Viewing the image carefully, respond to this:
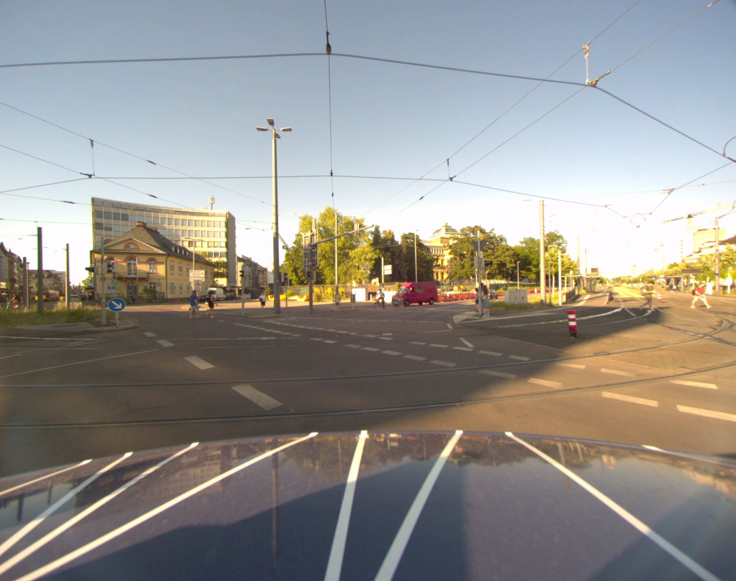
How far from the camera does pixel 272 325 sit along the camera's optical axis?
46.7 ft

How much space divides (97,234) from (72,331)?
283 ft

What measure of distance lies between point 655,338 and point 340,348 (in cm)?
994

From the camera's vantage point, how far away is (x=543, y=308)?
21487 millimetres

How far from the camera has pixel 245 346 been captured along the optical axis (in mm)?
8679

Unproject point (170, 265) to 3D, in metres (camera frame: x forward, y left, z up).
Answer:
(52.45, 37.20, 4.75)

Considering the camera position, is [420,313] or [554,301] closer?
[420,313]

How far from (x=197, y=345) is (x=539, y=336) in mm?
11428

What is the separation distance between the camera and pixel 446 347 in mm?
8175

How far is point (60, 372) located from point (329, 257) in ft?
200

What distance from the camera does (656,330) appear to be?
10632 mm

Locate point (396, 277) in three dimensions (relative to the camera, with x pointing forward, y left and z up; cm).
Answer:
(7747, -770, 349)

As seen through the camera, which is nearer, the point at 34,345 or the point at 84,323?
the point at 34,345

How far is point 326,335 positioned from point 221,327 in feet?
20.8

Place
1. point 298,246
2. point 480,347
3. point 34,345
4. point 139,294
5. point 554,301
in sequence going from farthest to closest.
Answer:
point 298,246, point 139,294, point 554,301, point 34,345, point 480,347

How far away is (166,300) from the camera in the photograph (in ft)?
167

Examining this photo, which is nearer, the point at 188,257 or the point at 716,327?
the point at 716,327

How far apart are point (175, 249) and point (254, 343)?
60010 mm

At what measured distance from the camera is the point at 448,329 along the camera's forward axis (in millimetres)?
11748

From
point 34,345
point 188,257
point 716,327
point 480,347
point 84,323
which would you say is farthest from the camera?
point 188,257

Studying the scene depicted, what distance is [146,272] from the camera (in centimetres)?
4927

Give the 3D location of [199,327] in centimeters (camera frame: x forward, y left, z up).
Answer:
(1337, 810, -179)

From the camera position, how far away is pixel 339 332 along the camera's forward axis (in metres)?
11.1
